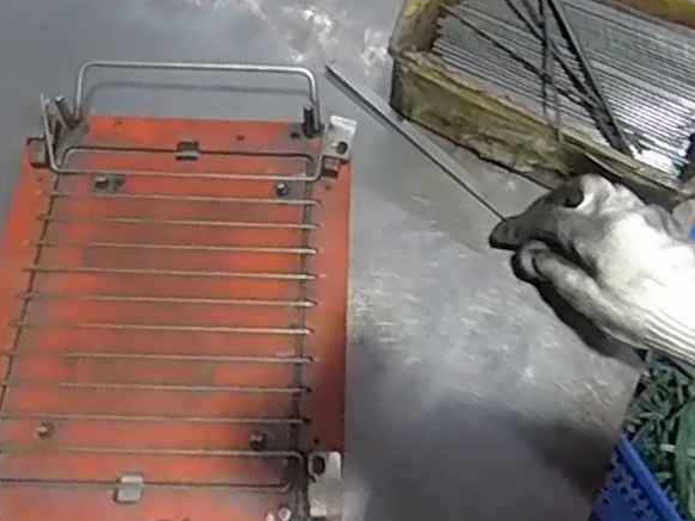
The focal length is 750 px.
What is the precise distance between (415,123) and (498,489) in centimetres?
27.9

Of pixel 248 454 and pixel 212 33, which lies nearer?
pixel 248 454

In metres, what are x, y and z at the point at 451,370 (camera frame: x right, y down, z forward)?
(0.070, 0.073, 0.506)

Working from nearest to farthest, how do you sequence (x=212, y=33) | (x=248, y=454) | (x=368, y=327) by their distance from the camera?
1. (x=248, y=454)
2. (x=368, y=327)
3. (x=212, y=33)

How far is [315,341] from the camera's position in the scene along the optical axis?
0.501m

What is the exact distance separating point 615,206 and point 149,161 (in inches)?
13.12

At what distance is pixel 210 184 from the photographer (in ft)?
1.819

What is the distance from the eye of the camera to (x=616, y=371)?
51.0 cm

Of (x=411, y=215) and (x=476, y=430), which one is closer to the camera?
(x=476, y=430)

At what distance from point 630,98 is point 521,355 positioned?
209mm

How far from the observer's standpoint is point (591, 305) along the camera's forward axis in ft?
1.533

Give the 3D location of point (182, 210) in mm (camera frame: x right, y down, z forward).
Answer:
(-118, -36, 542)

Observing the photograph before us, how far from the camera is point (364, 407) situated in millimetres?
490

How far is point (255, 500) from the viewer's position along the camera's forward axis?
18.00 inches

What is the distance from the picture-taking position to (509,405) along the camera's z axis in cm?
49.5

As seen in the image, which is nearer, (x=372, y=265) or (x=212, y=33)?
(x=372, y=265)

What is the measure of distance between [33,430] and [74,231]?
141mm

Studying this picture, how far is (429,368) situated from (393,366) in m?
0.024

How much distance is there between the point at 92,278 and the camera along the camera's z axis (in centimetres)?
51.8

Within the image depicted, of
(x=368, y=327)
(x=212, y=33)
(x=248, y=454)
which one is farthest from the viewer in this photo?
(x=212, y=33)

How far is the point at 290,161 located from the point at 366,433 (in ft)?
0.685

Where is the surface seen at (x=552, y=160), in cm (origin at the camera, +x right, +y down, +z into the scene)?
(14.9, -7.3, 53.7)

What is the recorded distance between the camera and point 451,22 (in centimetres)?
57.0
